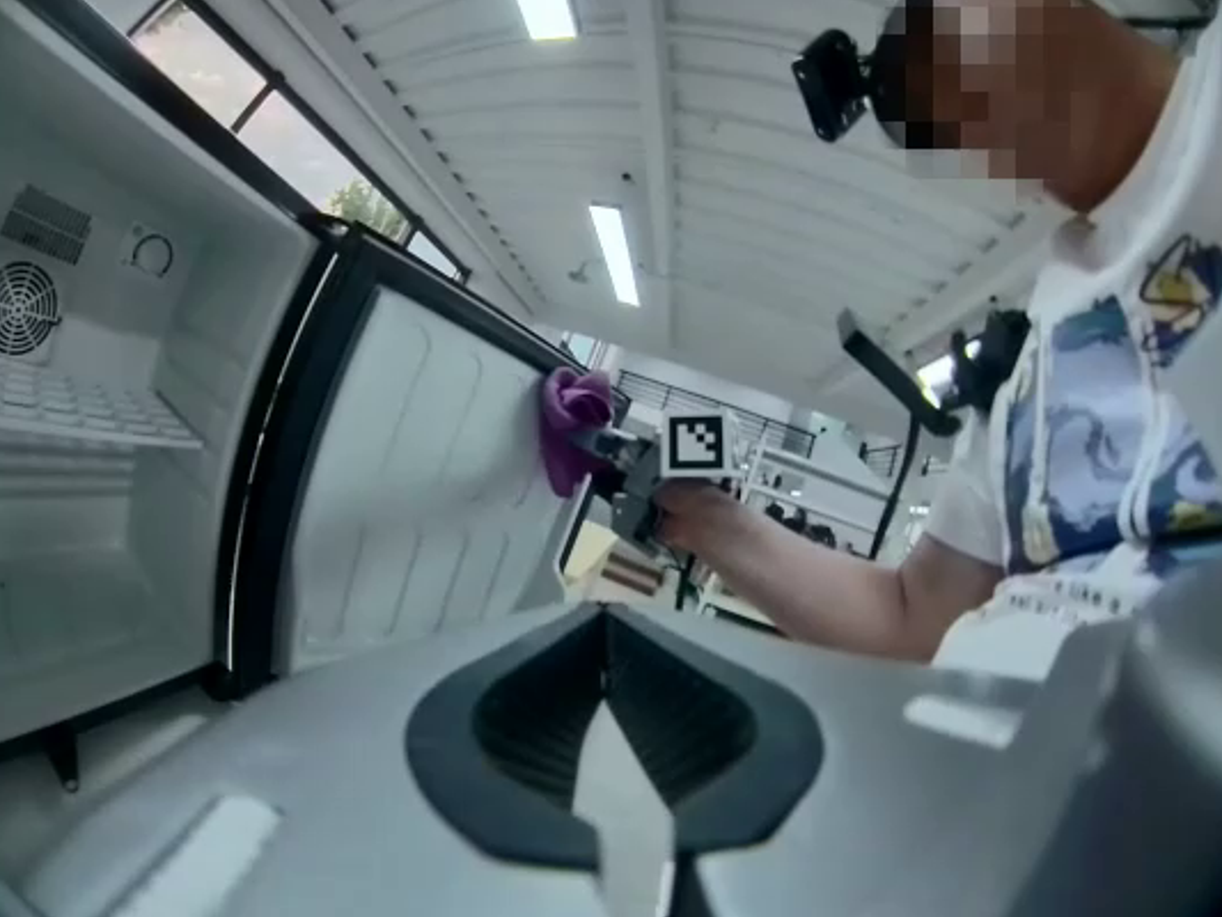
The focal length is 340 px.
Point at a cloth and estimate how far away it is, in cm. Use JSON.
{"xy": [572, 425], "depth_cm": 36.6}
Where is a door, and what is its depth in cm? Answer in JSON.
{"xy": [434, 482], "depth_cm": 30.6}
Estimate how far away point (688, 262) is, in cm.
247.0
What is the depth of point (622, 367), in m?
4.42
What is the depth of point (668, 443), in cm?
31.9
